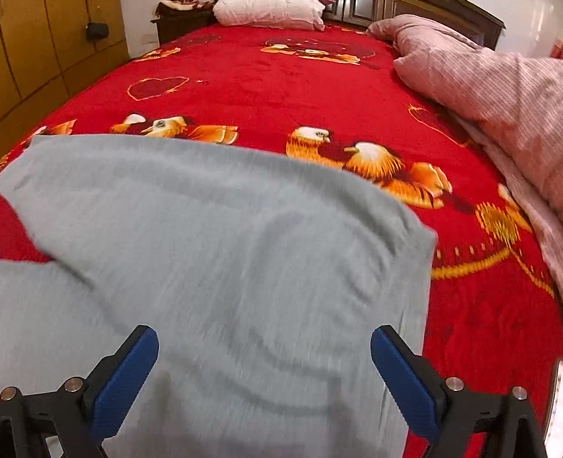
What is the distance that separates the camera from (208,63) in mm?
578

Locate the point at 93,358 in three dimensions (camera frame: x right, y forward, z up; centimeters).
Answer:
(-12.9, 13.4, -8.6)

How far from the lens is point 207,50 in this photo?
0.691 meters

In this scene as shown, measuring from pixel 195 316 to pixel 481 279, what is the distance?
0.254m

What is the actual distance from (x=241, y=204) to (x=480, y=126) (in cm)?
44.6

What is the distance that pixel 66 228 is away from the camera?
19.3cm

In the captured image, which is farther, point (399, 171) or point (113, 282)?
point (399, 171)

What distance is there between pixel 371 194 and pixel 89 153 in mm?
341

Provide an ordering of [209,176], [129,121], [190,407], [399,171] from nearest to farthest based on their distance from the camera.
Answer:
[190,407] → [209,176] → [399,171] → [129,121]

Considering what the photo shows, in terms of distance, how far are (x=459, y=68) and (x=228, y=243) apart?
1.633 feet

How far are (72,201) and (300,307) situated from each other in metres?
0.257

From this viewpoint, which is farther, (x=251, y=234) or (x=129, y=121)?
(x=129, y=121)

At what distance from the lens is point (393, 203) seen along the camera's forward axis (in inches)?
8.54

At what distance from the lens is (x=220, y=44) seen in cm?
75.0

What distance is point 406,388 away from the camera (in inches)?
2.82

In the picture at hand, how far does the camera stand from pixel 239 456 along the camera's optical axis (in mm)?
108

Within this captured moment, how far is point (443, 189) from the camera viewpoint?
0.280 meters

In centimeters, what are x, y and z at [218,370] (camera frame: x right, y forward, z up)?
(-3.6, 13.7, -8.2)

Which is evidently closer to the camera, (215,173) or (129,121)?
(215,173)

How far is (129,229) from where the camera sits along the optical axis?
205 mm

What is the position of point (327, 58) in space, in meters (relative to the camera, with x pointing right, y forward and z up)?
(0.135, 0.635, 0.478)

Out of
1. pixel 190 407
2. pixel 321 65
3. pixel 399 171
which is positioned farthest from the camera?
pixel 321 65

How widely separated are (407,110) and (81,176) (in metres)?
0.537
